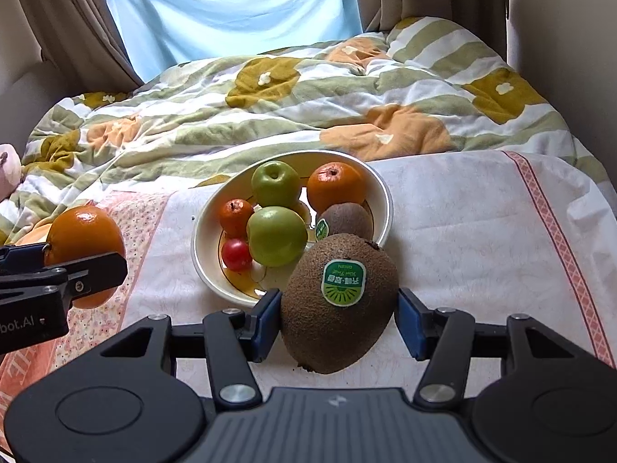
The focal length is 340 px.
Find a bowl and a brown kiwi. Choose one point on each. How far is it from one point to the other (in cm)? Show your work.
Bowl: at (202, 248), depth ≈ 31.5 cm
Brown kiwi: at (338, 305), depth ≈ 11.6 cm
Gap across the image ≈ 13.2 cm
Depth gap = 31.5 − 11.6 = 19.9 cm
Straight-line distance = √(gap across the image² + depth gap²) = √(13.2² + 19.9²) = 23.9 cm
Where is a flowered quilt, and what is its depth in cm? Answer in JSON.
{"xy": [285, 102], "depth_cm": 86.7}
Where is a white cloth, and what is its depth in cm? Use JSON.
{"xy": [491, 244], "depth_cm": 29.7}
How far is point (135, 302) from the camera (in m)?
0.313
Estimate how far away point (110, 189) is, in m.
0.834
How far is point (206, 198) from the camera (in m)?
0.412
